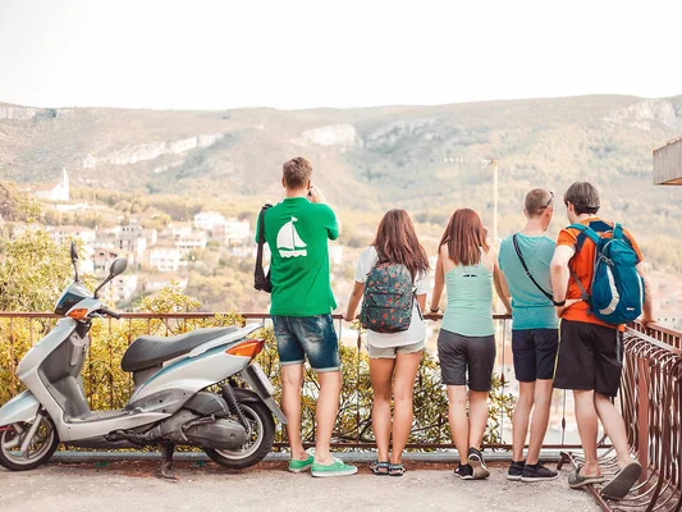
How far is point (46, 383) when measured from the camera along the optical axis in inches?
214

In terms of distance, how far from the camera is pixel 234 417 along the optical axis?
5415 mm

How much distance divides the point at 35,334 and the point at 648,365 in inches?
173

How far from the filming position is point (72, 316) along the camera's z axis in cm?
547

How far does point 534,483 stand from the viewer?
5312 millimetres

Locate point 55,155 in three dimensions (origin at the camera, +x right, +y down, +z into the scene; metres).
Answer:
(-20.73, -7.30, 65.66)

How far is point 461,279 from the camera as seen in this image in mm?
5256

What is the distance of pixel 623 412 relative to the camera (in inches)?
219

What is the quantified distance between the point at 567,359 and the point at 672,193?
64.4 meters

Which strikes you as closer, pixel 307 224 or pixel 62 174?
pixel 307 224

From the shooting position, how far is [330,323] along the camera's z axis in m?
5.35

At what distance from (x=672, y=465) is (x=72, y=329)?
11.5 ft

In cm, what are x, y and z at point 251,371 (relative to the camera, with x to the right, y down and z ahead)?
(-54, 70, 545)

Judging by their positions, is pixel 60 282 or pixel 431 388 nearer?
pixel 431 388

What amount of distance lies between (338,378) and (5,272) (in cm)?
1277

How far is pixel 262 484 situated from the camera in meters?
5.27

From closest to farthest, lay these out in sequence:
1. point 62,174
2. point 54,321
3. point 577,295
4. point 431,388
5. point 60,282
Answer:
point 577,295, point 431,388, point 54,321, point 60,282, point 62,174

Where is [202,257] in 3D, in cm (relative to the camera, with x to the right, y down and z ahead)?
(-915, 13, 5976)

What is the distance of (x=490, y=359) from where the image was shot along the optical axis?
5.30 m

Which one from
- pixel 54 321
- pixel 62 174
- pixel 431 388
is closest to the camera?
pixel 431 388

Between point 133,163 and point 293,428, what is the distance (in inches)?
2636

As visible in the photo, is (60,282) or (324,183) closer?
(60,282)

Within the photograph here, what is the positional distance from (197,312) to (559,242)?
2.45 meters
